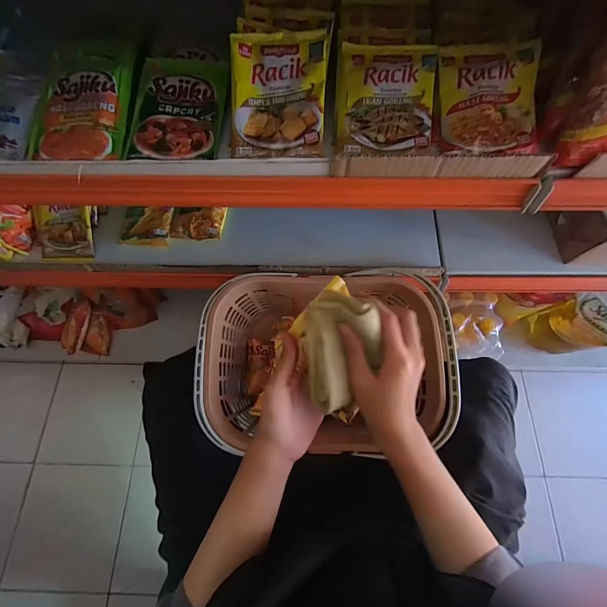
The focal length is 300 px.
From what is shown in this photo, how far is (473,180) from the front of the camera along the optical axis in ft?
1.027

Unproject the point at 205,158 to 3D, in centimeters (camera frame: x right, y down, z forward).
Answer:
(-10.7, -15.9, 32.5)

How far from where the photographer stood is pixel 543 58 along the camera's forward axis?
318 mm

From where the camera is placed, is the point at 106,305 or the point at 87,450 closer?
the point at 106,305

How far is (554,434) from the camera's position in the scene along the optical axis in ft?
3.320

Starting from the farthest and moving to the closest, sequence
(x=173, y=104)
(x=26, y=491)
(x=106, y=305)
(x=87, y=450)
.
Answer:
(x=87, y=450) → (x=26, y=491) → (x=106, y=305) → (x=173, y=104)

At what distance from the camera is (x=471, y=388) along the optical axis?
0.464m

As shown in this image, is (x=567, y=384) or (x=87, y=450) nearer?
(x=567, y=384)

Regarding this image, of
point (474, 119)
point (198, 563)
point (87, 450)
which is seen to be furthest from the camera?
point (87, 450)

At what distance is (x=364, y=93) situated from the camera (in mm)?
319

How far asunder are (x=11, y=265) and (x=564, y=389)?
1.570 m

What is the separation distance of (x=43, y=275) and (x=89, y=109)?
1.571 ft

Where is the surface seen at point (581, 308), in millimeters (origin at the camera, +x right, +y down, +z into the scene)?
(668, 11, 713)

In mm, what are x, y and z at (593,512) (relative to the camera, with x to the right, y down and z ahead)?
(903, 651, 924)

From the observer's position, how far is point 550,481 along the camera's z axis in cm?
100.3

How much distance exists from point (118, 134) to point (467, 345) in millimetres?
752

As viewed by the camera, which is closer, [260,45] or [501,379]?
[260,45]

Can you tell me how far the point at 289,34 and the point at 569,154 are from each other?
311 millimetres

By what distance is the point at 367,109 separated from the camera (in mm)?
318

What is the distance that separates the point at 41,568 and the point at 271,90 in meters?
1.450

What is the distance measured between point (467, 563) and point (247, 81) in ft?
1.672

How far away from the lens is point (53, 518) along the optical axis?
3.192ft

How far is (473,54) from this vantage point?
0.317m
